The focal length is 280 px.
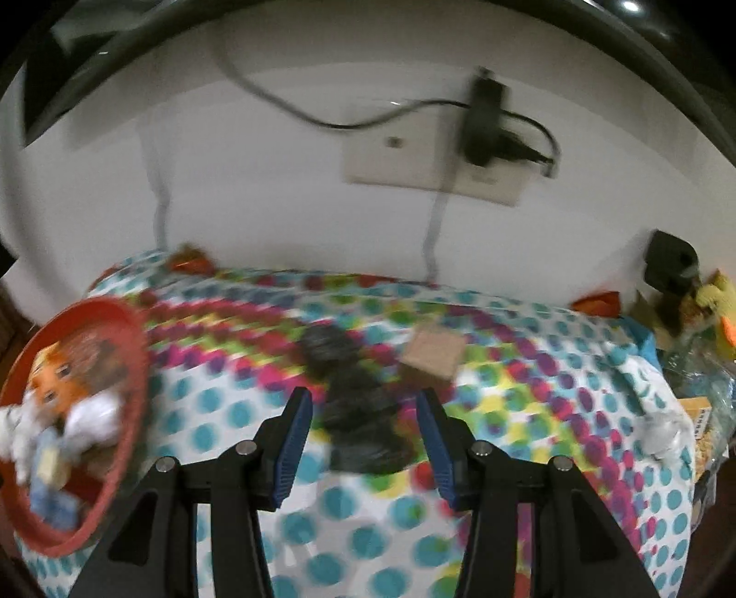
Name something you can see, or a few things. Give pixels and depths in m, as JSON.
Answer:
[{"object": "tray", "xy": [134, 368], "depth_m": 0.221}, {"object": "plug", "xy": [483, 124], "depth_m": 0.157}]

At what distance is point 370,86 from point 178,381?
317 mm

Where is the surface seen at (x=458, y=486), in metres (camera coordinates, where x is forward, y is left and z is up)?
(0.064, -0.026, -0.046)

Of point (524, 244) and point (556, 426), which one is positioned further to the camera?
point (524, 244)

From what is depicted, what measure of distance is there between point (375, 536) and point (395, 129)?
31.5 centimetres

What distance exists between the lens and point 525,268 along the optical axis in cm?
28.7

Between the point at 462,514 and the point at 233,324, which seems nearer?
the point at 462,514

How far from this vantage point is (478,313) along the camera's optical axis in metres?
0.293

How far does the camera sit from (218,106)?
0.668 ft

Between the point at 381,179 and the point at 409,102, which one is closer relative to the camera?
the point at 409,102

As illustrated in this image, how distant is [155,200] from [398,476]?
43.1 centimetres

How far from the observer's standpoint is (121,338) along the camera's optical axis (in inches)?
9.73

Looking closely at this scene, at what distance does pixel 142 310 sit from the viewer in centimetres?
27.3

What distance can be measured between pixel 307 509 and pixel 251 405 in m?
0.095

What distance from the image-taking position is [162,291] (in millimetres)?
303

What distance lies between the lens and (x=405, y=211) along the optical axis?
0.270m

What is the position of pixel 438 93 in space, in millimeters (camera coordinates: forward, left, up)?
(180, -65, 193)

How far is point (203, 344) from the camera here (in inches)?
9.91
